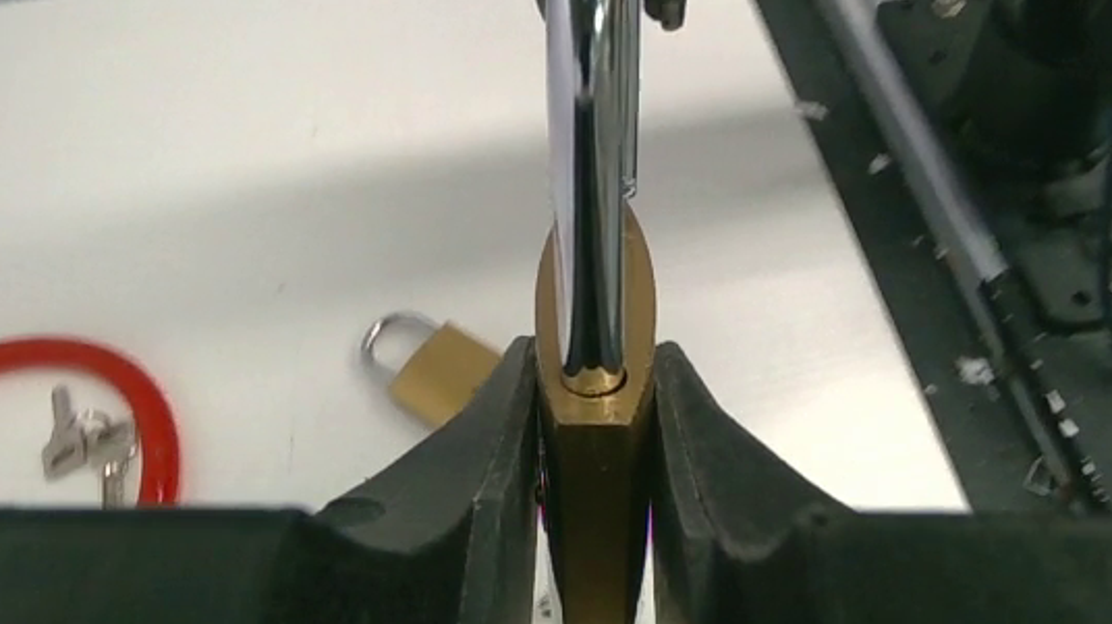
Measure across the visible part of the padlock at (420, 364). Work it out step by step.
Real size: about 3.7 cm
Opposite edges: (394, 401), (451, 321)
Size in pixels = sqrt((451 - 394)^2 + (401 - 321)^2) = 98 px
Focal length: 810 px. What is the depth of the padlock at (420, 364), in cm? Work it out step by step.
Distance = focal length * real size / size in pixels = 810 * 3.7 / 98 = 30.6 cm
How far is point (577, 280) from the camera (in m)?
0.097
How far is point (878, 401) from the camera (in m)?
0.301
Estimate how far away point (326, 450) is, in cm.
30.5
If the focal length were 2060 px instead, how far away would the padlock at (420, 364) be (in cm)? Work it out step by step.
Distance = focal length * real size / size in pixels = 2060 * 3.7 / 98 = 77.8 cm
